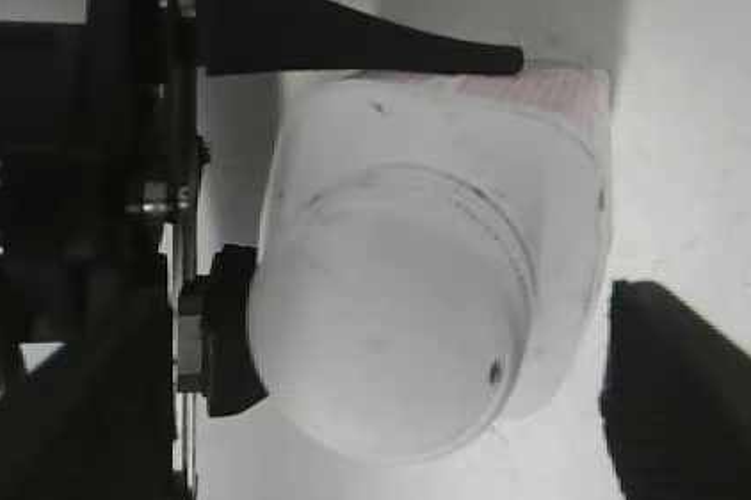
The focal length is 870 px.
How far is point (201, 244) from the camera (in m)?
0.261
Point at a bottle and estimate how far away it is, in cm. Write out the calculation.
Position in the image: (556, 152)
Opposite edges: (429, 77), (429, 458)
Apparent size = 458 - 77 = 381 px
Real size ≈ 5.9 cm
Distance = focal length * real size / apparent size = 870 * 5.9 / 381 = 13.5 cm
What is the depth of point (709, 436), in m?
0.088
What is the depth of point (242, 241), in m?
0.258
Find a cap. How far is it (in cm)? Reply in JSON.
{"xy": [395, 314], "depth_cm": 11.5}
